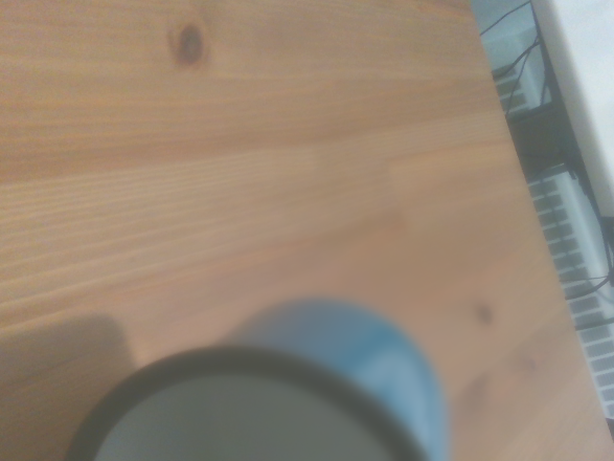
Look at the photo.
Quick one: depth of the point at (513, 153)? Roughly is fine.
49 centimeters
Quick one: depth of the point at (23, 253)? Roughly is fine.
20 centimeters
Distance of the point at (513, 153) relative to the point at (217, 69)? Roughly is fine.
30 centimeters
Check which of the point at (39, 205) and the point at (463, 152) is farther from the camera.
the point at (463, 152)
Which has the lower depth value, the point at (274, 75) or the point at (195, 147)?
the point at (195, 147)
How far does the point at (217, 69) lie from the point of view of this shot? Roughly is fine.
27 centimeters
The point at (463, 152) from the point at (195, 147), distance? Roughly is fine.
23 centimeters
